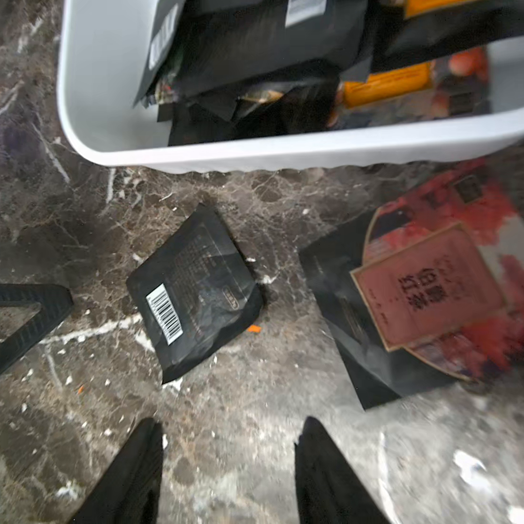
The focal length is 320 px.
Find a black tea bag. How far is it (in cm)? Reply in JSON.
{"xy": [192, 289], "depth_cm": 20.6}
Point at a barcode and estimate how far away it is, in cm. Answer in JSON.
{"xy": [157, 299], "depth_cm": 22.2}
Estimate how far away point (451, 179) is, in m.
0.145
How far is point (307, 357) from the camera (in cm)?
17.3
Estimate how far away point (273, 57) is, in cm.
12.9
